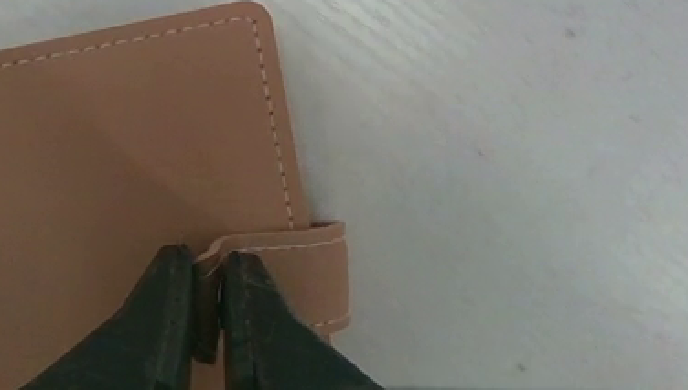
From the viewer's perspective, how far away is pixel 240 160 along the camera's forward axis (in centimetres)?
14.7

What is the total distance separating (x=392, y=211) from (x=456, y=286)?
0.021m

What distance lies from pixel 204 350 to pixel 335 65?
62 millimetres

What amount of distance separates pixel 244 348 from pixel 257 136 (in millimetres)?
58

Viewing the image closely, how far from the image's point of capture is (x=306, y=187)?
0.545 ft

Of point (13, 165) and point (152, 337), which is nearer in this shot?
point (152, 337)

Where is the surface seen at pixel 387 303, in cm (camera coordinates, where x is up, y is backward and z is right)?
(-2.3, -17.3, 0.8)

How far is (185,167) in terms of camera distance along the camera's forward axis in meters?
0.144

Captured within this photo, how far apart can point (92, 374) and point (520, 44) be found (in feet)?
0.373

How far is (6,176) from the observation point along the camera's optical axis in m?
0.138

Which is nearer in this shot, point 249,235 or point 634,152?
point 249,235

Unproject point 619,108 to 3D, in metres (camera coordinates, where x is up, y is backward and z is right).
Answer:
(0.018, -0.170, 0.055)

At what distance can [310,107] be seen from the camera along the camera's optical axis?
163mm

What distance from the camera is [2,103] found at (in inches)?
5.38

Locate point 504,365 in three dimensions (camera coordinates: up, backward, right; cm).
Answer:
(-3.6, -17.8, 3.3)

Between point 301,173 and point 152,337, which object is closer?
point 152,337

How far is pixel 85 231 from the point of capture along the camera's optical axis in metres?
0.143

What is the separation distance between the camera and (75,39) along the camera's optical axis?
13.8 centimetres

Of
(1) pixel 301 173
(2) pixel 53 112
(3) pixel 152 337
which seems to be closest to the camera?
(3) pixel 152 337

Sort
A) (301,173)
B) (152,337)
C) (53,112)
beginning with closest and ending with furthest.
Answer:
(152,337) → (53,112) → (301,173)

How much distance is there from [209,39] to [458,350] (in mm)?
85

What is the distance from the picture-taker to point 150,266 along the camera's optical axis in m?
0.133

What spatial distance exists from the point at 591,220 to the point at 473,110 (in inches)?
1.35
